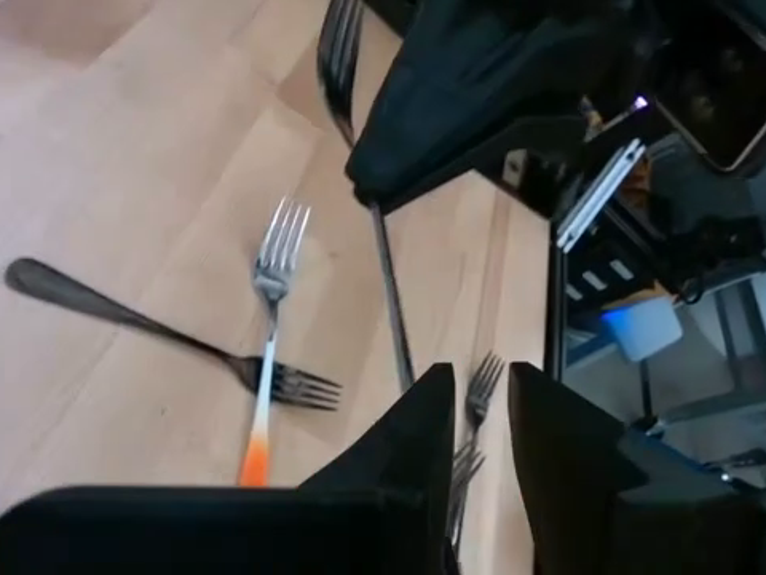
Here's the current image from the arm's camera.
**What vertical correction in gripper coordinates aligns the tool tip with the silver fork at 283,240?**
down 3.0 cm

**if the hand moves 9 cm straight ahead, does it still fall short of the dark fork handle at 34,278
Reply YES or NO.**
YES

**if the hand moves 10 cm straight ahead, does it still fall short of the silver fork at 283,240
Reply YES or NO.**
YES

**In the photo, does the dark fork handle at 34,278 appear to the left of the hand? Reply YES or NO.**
YES

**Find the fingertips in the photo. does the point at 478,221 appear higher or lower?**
higher

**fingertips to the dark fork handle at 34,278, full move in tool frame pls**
left 20.0 cm, then down 2.1 cm, then forward 13.5 cm

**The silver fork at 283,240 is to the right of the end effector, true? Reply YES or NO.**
NO

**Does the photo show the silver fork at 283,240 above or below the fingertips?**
above

